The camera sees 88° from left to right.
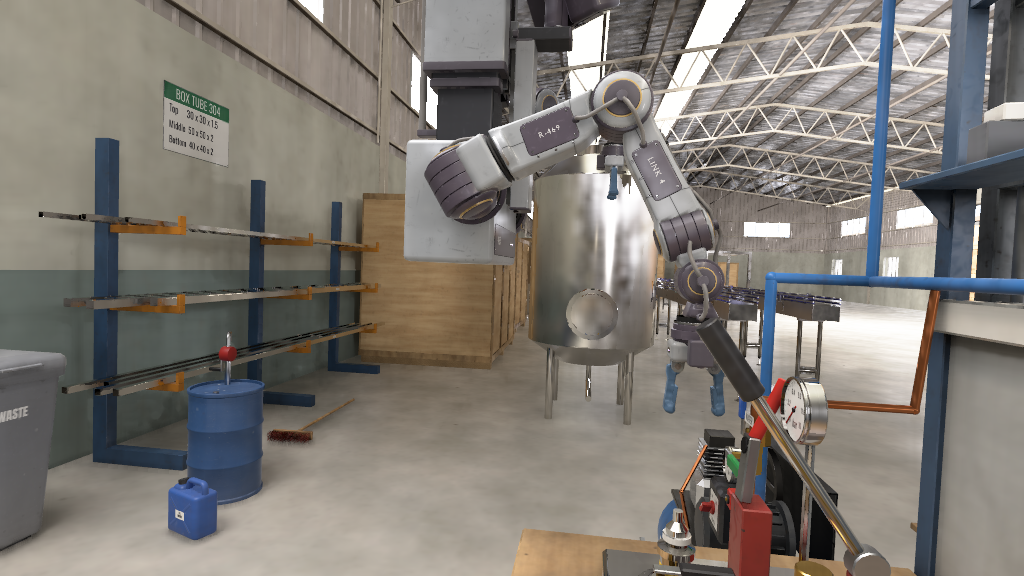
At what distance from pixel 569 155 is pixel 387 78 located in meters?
8.339

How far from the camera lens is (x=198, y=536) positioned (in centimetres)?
257.7

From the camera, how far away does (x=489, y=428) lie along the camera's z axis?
14.911ft

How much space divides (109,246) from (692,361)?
12.926 ft

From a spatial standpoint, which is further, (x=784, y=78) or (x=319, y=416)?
(x=784, y=78)

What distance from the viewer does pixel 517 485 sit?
132.94 inches

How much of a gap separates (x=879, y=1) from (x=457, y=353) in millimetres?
12974

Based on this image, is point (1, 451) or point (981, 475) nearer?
point (981, 475)

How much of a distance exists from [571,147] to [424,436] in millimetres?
3843

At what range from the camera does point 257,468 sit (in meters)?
3.122

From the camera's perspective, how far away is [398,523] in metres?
2.825

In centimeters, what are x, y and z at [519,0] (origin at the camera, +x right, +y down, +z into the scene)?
(15.5, -594.1, 1106.3)

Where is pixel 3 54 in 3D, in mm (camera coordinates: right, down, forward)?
(-2847, -1307, 2997)

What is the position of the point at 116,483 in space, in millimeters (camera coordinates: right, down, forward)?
(-2354, 1163, 3186)

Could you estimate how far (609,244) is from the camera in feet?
14.984

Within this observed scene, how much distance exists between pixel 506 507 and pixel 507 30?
106.43 inches

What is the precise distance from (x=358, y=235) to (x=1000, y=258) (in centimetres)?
751.1

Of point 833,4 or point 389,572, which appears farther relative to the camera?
point 833,4

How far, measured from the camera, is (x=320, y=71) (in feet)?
21.771

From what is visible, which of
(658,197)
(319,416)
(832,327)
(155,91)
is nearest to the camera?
(658,197)

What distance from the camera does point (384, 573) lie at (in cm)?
236.6

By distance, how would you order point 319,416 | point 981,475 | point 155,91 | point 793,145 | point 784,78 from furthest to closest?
point 793,145 > point 784,78 > point 319,416 > point 155,91 > point 981,475

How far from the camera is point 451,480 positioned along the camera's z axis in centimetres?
341.6
